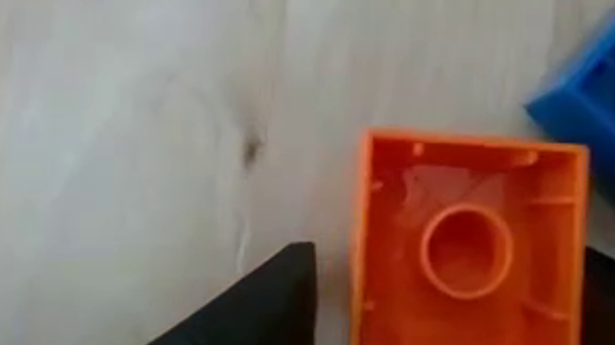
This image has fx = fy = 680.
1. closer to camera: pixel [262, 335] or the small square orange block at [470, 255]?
Pixel [262, 335].
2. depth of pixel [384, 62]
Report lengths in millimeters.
~117 mm.
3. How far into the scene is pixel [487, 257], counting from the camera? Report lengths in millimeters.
~96 mm.
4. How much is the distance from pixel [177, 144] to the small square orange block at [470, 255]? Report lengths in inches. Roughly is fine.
~2 in.
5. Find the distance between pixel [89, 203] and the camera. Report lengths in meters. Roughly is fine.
~0.11 m.
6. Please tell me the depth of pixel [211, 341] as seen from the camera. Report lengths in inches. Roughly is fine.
~3 in.
